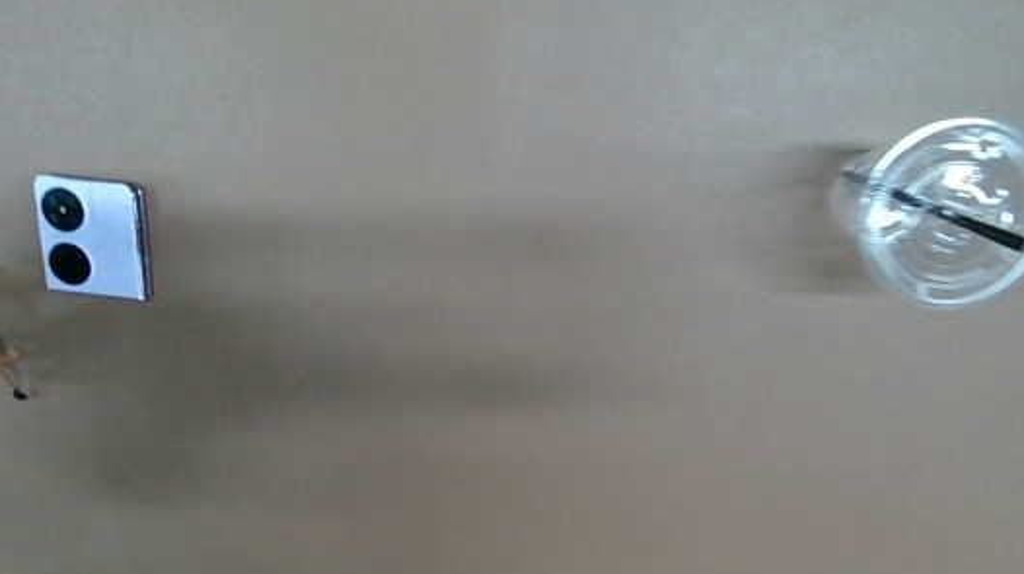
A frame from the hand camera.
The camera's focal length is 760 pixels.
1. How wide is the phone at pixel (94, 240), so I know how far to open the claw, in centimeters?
7.9 centimeters.
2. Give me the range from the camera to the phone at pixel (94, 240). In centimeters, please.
54.5 centimeters.
